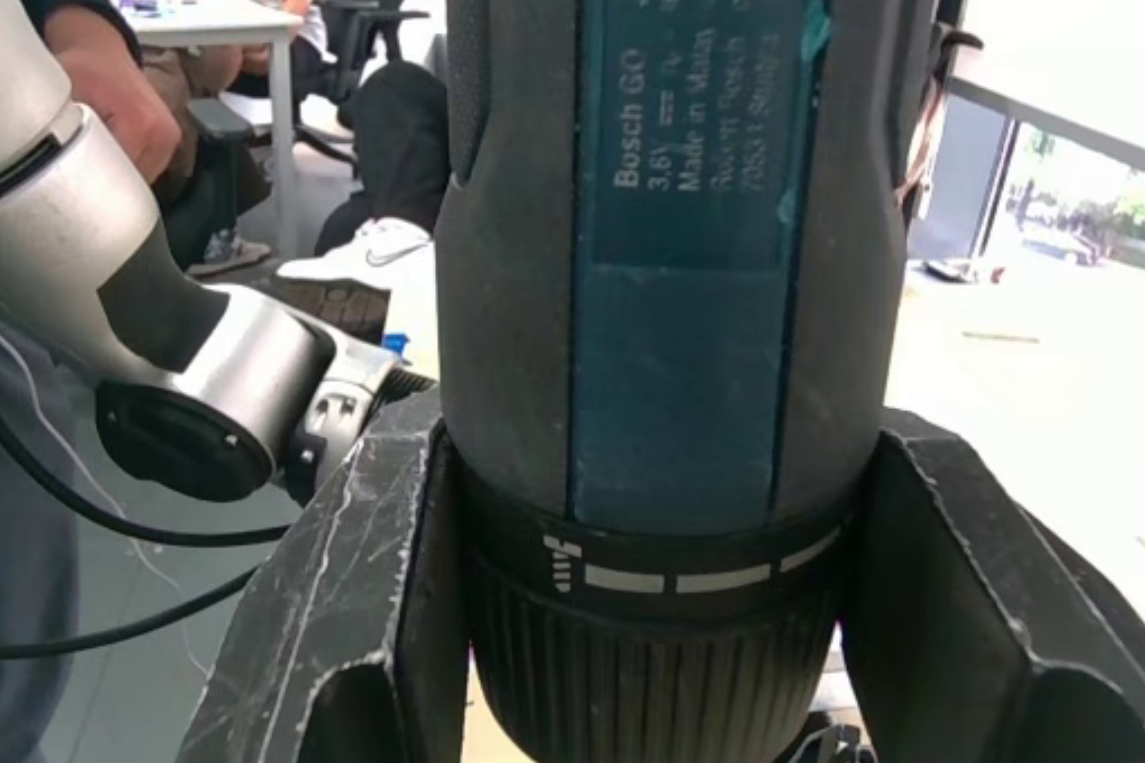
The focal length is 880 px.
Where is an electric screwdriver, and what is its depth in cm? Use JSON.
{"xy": [690, 19], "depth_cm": 5.7}
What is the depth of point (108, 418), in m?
0.297
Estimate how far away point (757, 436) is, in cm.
6.5
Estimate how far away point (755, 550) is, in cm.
7.0
